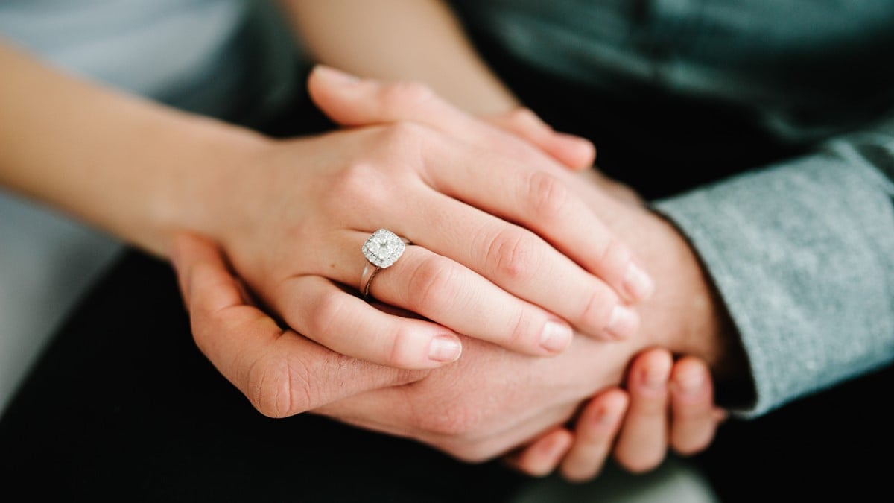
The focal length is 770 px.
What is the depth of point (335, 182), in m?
0.261
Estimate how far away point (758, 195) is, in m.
0.282
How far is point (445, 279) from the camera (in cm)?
23.4
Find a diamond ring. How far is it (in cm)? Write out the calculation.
Position in the image: (380, 255)
Edges: (360, 290), (393, 232)
Apparent span = √((393 - 360)² + (290 - 232)²) = 67 px
Real span ≈ 2.1 cm
Depth = focal length × real span / apparent span = 770 × 2.1 / 67 = 24.1 cm
